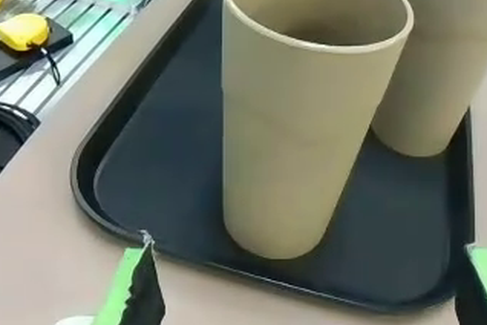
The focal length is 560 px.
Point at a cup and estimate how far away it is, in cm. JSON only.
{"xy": [307, 91], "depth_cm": 22.8}
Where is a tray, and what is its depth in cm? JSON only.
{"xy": [147, 163], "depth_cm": 36.5}
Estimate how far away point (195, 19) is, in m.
0.504
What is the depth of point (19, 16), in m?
0.661
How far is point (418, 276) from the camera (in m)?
0.326
